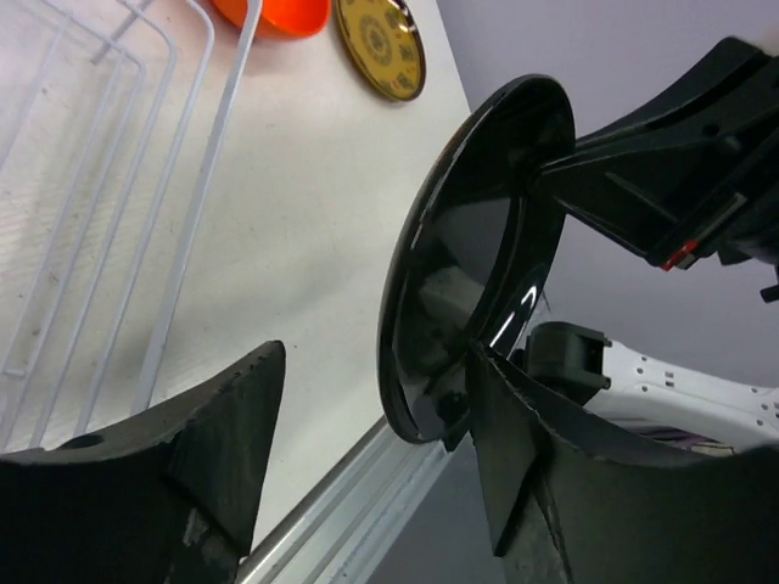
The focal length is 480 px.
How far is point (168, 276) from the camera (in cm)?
29.7
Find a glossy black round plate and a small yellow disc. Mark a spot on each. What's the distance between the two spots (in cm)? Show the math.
Glossy black round plate: at (477, 243), depth ≈ 20.6 cm
Small yellow disc: at (380, 33), depth ≈ 52.6 cm
Gap across the image ≈ 27.6 cm
Depth gap = 52.6 - 20.6 = 32.0 cm
Straight-line distance = √(gap across the image² + depth gap²) = √(27.6² + 32.0²) = 42.3 cm
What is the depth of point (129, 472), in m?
0.064
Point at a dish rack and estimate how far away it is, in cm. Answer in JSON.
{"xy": [99, 236], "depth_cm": 26.9}
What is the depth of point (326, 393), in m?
0.387
